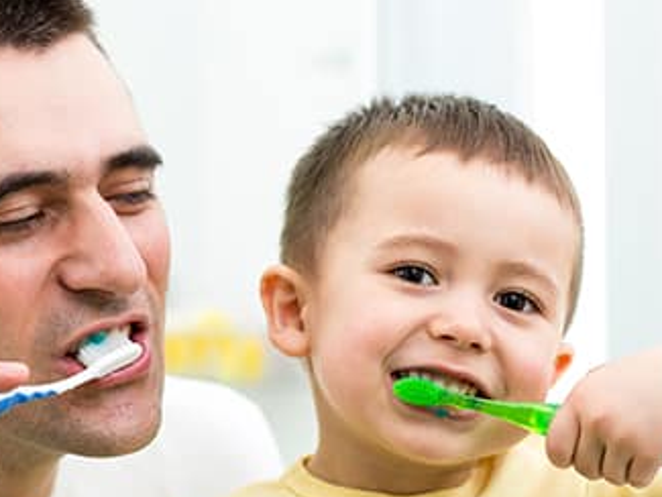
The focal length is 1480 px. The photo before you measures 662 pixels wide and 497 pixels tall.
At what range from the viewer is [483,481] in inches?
41.0

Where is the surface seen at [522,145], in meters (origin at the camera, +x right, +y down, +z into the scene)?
(0.13, -0.07, 1.02)

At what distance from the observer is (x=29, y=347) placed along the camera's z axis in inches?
43.1

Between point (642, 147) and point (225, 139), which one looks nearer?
point (642, 147)

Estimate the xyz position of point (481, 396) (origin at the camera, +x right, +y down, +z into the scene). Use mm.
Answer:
(97, 95, 963)

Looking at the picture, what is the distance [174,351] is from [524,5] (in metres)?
1.02

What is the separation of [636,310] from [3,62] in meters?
0.65

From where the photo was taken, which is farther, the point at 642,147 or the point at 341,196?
the point at 642,147

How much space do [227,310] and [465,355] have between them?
1.56 meters

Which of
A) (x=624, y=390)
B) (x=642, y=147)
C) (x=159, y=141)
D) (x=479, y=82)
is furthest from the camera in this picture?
(x=159, y=141)

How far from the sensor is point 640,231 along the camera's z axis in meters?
1.42

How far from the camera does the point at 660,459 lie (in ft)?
2.92

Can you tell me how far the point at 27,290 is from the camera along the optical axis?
3.56 ft

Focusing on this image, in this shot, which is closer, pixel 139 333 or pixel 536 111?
pixel 139 333

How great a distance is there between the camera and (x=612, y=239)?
56.2 inches

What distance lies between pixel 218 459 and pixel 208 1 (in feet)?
4.26

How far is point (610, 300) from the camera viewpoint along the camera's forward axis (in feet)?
4.71

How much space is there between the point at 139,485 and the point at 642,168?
1.82ft

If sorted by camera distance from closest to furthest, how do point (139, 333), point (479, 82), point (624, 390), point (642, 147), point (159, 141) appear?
point (624, 390), point (139, 333), point (642, 147), point (479, 82), point (159, 141)

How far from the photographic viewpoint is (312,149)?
1102 millimetres

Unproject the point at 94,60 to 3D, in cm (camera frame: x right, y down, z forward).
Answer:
(-19, -15, 119)

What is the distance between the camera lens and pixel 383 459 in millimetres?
1014

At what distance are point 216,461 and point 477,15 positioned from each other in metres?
0.62
